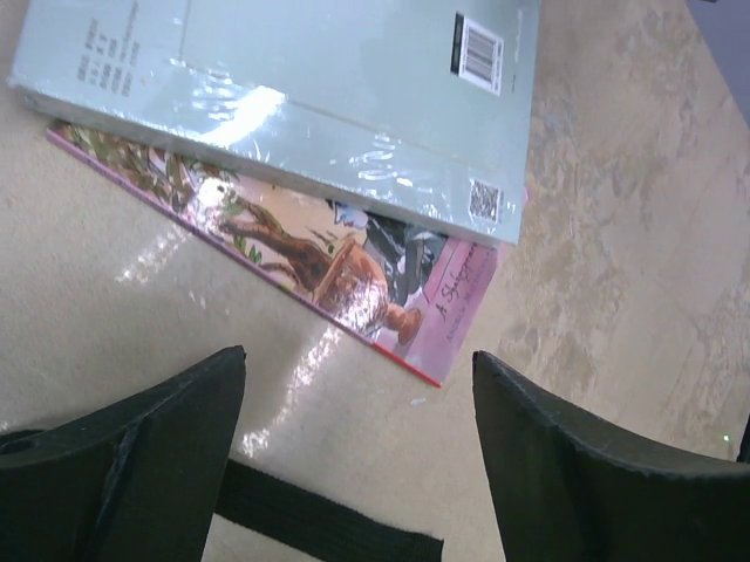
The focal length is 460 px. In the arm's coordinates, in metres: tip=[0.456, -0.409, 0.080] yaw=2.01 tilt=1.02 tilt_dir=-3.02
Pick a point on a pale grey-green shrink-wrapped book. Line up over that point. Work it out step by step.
Pale grey-green shrink-wrapped book: at (387, 108)
Going straight down, the gripper lands at: (296, 351)
Error right in the image ≈ 0.030 m
Error up in the image ≈ 0.108 m
Image right, in the arm's axes = (cos(yaw), sin(yaw)) = (cos(2.01), sin(2.01)) = (-0.425, 0.905)
Image up, in the arm's axes = (-sin(yaw), cos(yaw)) = (-0.905, -0.425)
Move = error right × image right + error up × image up = 0.030 × (-0.425, 0.905) + 0.108 × (-0.905, -0.425) = (-0.110, -0.019) m
Target = tip + move = (0.456, -0.409) + (-0.110, -0.019) = (0.346, -0.428) m
Distance to move = √((-0.110)² + (-0.019)²) = 0.112 m
Lined up already (within 0.02 m)? 0.112 ≥ 0.02, so no
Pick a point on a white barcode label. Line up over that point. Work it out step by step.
White barcode label: at (481, 67)
Going straight down, the gripper lands at: (296, 351)
Error right in the image ≈ 0.082 m
Error up in the image ≈ 0.142 m
Image right, in the arm's axes = (cos(yaw), sin(yaw)) = (cos(2.01), sin(2.01)) = (-0.425, 0.905)
Image up, in the arm's axes = (-sin(yaw), cos(yaw)) = (-0.905, -0.425)
Move = error right × image right + error up × image up = 0.082 × (-0.425, 0.905) + 0.142 × (-0.905, -0.425) = (-0.163, 0.014) m
Target = tip + move = (0.456, -0.409) + (-0.163, 0.014) = (0.293, -0.395) m
Distance to move = √((-0.163)² + 0.014²) = 0.164 m
Lined up already (within 0.02 m)? 0.164 ≥ 0.02, so no
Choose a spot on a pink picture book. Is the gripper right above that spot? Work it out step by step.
Pink picture book: at (402, 286)
Going straight down, the gripper lands at: (296, 351)
Error right in the image ≈ 0.055 m
Error up in the image ≈ 0.033 m
Image right, in the arm's axes = (cos(yaw), sin(yaw)) = (cos(2.01), sin(2.01)) = (-0.425, 0.905)
Image up, in the arm's axes = (-sin(yaw), cos(yaw)) = (-0.905, -0.425)
Move = error right × image right + error up × image up = 0.055 × (-0.425, 0.905) + 0.033 × (-0.905, -0.425) = (-0.053, 0.036) m
Target = tip + move = (0.456, -0.409) + (-0.053, 0.036) = (0.403, -0.373) m
Distance to move = √((-0.053)² + 0.036²) = 0.064 m
Lined up (within 0.02 m)? 0.064 ≥ 0.02, so no
